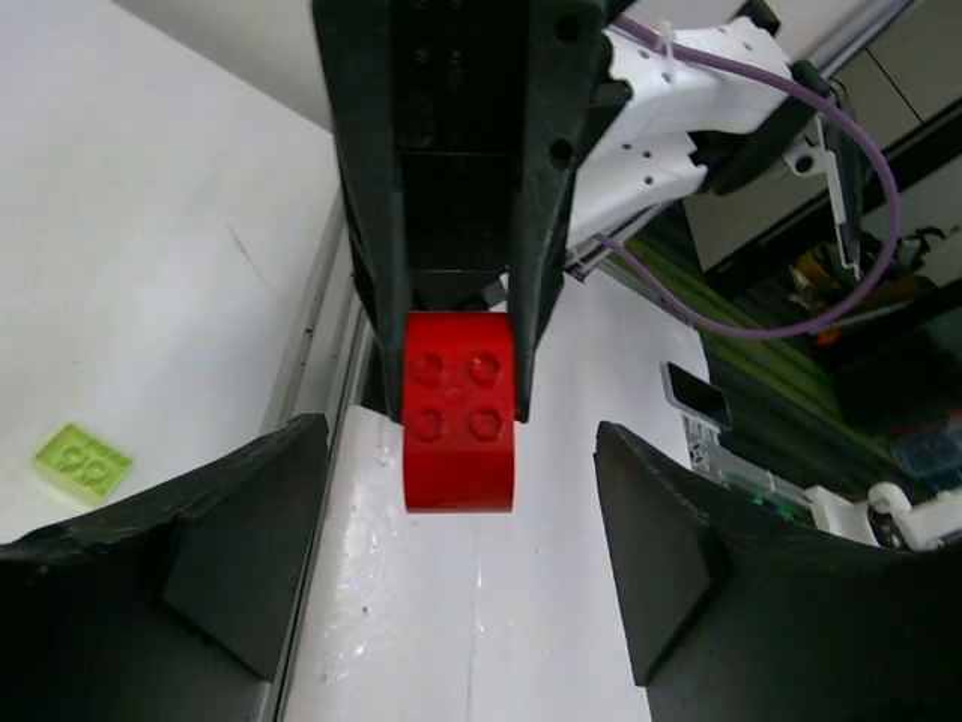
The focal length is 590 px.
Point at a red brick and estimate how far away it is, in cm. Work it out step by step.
Position in the image: (459, 429)
Opposite edges: (458, 312), (458, 512)
Span in pixels = 512 − 312 = 200 px
True span ≈ 6.0 cm
Depth = focal length × true span ÷ span in pixels = 590 × 6.0 ÷ 200 = 17.7 cm
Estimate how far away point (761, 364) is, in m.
3.58
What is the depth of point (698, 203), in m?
3.88
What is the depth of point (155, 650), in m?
0.07
